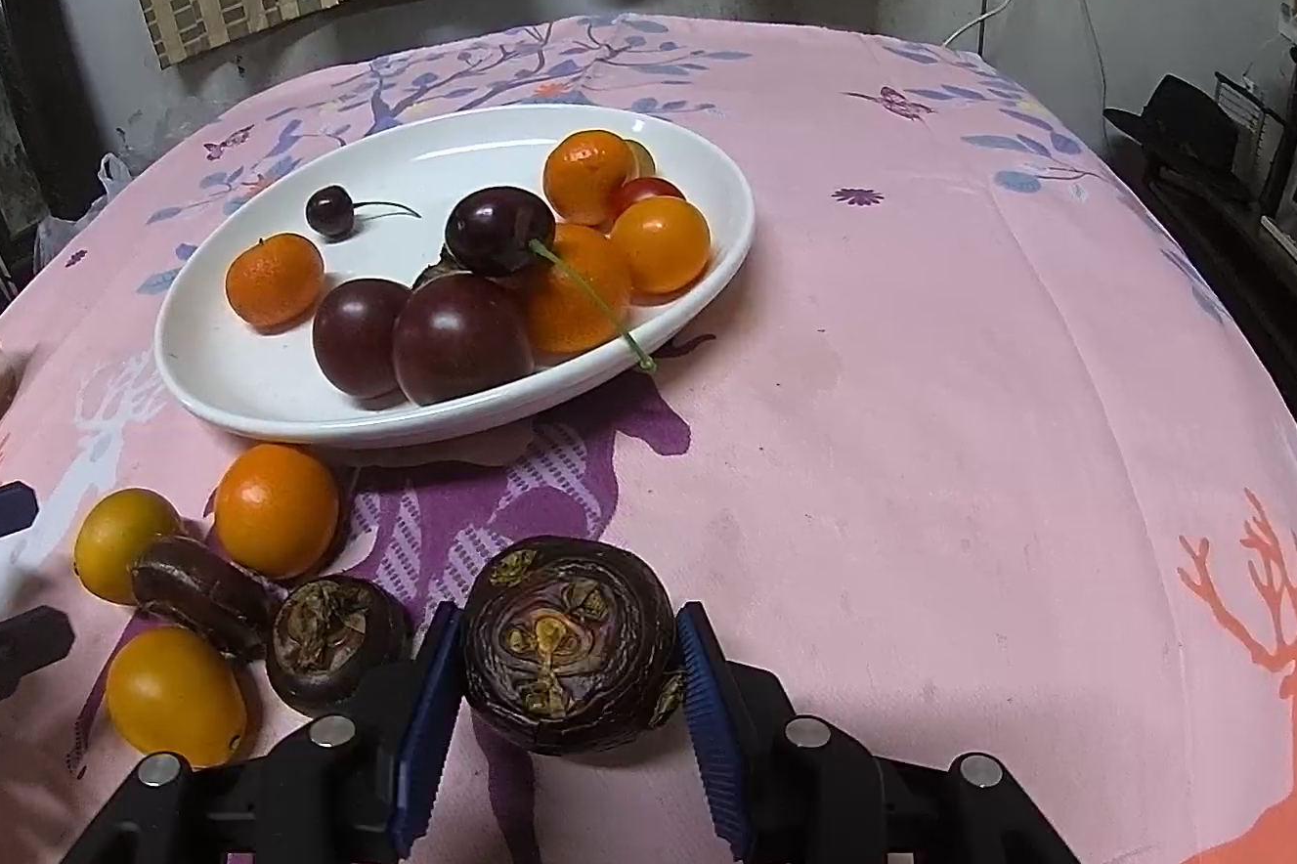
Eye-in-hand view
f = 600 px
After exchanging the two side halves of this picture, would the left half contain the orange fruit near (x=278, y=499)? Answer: no
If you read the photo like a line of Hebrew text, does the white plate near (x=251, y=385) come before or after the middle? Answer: after
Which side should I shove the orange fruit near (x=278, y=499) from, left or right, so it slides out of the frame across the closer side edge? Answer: right
